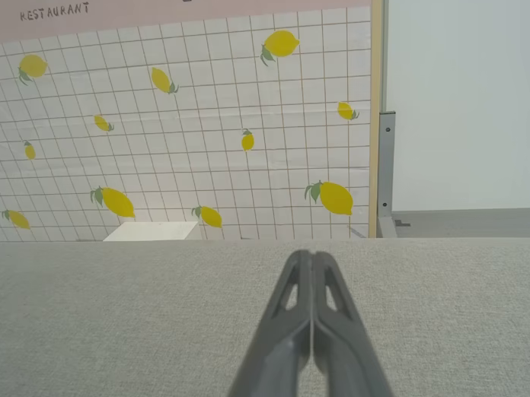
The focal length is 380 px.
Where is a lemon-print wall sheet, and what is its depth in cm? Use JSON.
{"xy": [191, 120], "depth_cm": 86.8}
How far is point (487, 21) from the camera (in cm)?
84.1
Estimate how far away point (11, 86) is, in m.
0.874
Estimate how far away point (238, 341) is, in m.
0.289
